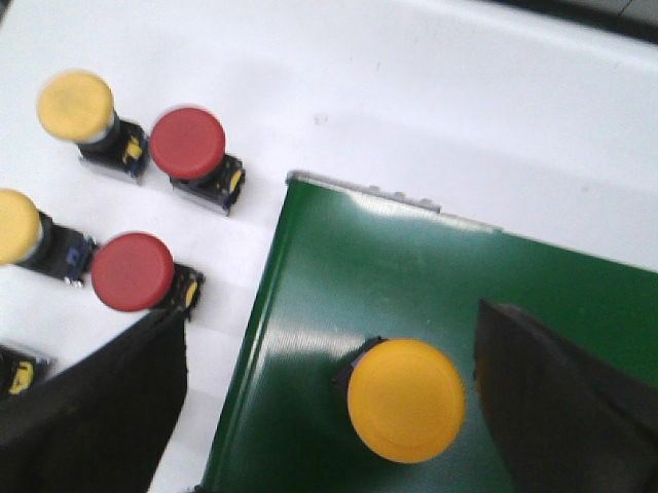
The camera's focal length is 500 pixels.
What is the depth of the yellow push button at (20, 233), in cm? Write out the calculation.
Actual size ≈ 3.2 cm
Opposite edges: (20, 193), (20, 260)
Size in pixels = 260 − 193 = 67 px
Distance = focal length × actual size / size in pixels = 500 × 3.2 / 67 = 23.9 cm
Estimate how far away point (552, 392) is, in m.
0.09
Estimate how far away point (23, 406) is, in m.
0.07
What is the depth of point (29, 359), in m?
0.27
